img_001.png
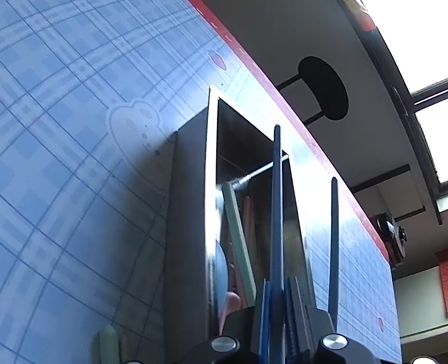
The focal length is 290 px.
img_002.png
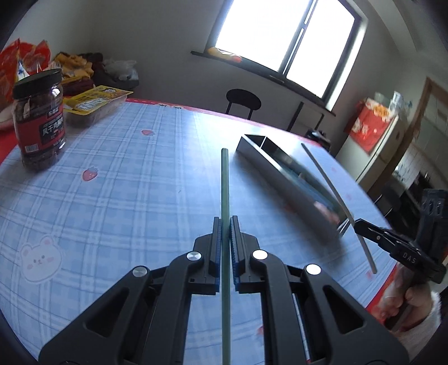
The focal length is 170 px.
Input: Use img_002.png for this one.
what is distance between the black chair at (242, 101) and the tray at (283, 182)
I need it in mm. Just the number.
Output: 956
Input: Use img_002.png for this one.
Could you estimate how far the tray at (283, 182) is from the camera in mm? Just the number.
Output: 293
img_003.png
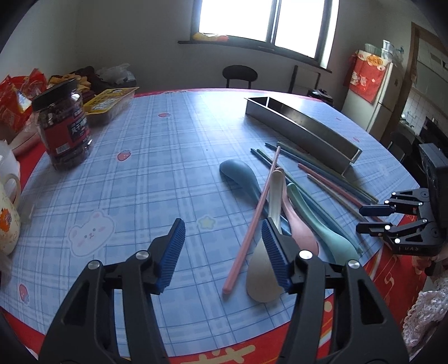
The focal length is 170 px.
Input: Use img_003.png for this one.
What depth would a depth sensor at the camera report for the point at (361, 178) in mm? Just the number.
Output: 273
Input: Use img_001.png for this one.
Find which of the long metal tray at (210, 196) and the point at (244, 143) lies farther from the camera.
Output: point at (244, 143)
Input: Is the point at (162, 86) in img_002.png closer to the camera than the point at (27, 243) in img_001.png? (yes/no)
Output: no
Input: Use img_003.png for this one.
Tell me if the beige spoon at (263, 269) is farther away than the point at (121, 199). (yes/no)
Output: no
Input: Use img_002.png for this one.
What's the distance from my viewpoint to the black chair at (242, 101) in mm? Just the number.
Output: 1084
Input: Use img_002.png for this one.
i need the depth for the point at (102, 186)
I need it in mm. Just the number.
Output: 186
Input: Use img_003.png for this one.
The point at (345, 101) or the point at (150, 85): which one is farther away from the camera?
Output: point at (345, 101)
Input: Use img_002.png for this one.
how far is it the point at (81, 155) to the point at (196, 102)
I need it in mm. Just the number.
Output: 1097
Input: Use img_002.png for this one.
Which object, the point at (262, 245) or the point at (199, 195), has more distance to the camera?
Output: point at (199, 195)
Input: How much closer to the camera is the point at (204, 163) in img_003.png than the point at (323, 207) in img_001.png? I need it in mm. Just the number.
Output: 119
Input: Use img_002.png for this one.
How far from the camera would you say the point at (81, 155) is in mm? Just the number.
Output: 208
